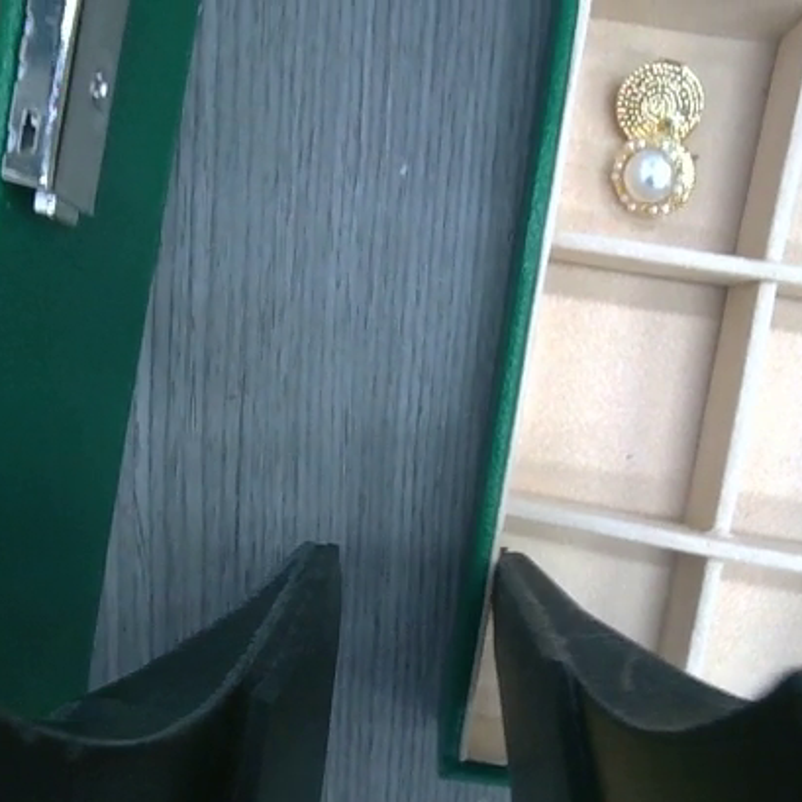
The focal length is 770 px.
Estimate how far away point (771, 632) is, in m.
0.156
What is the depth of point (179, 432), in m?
0.157
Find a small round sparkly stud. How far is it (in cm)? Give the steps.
Location: (661, 95)
Endpoints: (653, 216), (662, 60)
Apparent size = sqrt((662 - 653)^2 + (216 - 60)^2) = 156 px
Physical size: about 2.7 cm
Depth = focal length * physical size / apparent size = 770 * 2.7 / 156 = 13.3 cm
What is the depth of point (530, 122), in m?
0.149
